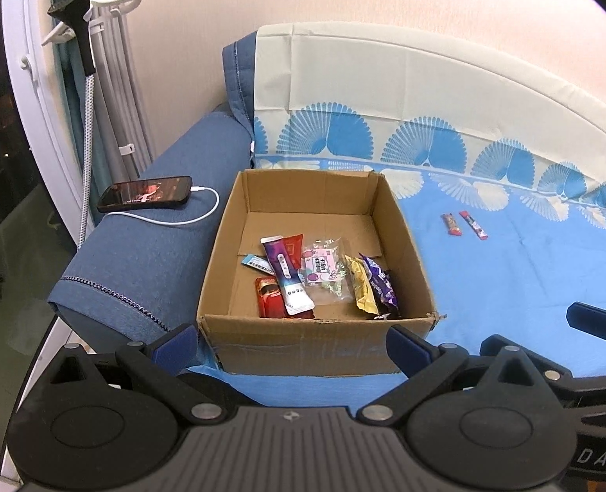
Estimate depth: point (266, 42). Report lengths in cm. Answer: 62.8 centimetres.
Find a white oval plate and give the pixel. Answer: This photo doesn't show any white oval plate.
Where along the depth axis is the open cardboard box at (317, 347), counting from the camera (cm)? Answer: 33.0 centimetres.
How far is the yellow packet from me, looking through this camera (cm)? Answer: 41.2 centimetres.
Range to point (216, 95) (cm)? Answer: 88.5 centimetres.
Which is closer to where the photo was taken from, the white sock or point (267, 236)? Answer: I'd need a view that shows the white sock, and this one doesn't.
